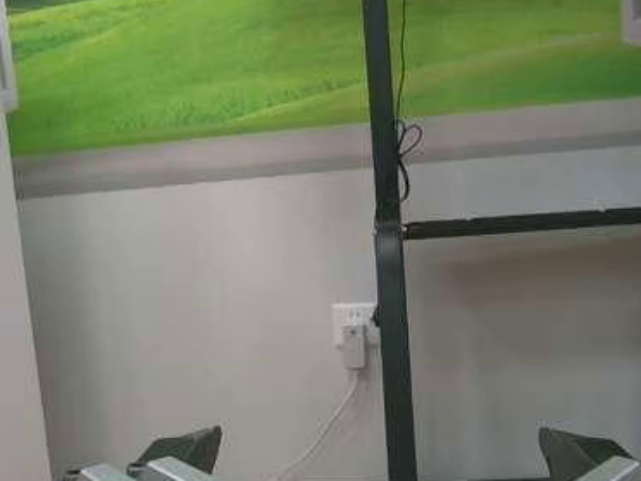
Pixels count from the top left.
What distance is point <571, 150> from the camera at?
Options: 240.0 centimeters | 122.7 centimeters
122.7 centimeters
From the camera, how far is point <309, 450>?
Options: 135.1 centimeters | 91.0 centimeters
135.1 centimeters
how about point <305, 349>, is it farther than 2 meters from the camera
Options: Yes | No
No
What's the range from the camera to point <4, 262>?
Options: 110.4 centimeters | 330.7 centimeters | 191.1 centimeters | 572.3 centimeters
110.4 centimeters
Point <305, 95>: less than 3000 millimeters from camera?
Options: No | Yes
Yes
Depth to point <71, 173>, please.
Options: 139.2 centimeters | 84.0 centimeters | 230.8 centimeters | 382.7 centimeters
139.2 centimeters
